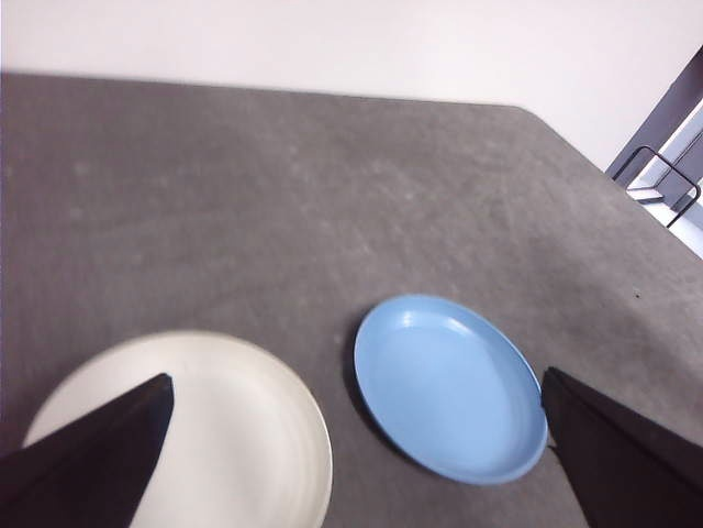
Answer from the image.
What's the depth to the point at x=392, y=507 in inches?
15.5 inches
How far off is the point at x=431, y=85 from the point at x=392, y=507 in inches?
31.9 inches
Estimate how far from the lens the point at x=564, y=171 is. Use inches.
39.4 inches
how far between the point at x=564, y=171 and the point at x=658, y=32
Use inches.
18.7 inches
closest to cam between the point at x=644, y=361 and the point at x=658, y=32?
the point at x=644, y=361
How far away does the point at x=252, y=273 sit from the point where this was shot in inches?
20.4 inches
What's farther from the viewpoint: the point at x=431, y=85 or the point at x=676, y=480?
the point at x=431, y=85
